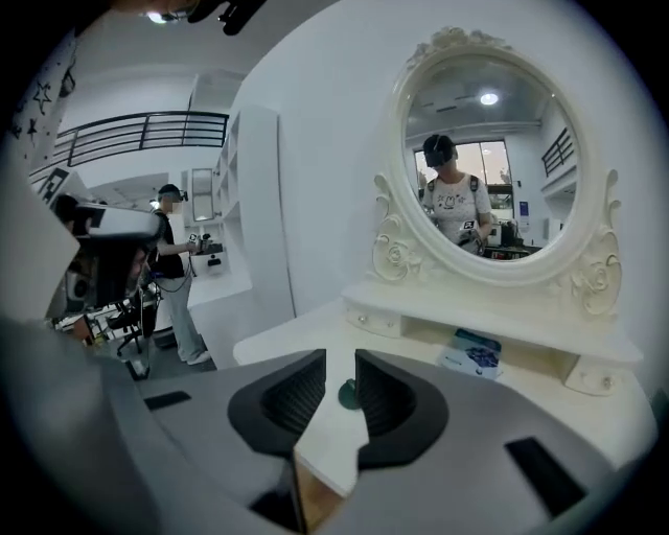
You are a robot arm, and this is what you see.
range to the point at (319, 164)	0.612 m.
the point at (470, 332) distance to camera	0.304 m.
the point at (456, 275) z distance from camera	0.316 m.
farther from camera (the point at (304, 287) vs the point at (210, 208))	The point at (210, 208).
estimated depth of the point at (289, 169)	0.782 m.
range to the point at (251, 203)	0.783 m.
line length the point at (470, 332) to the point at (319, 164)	0.800 m.
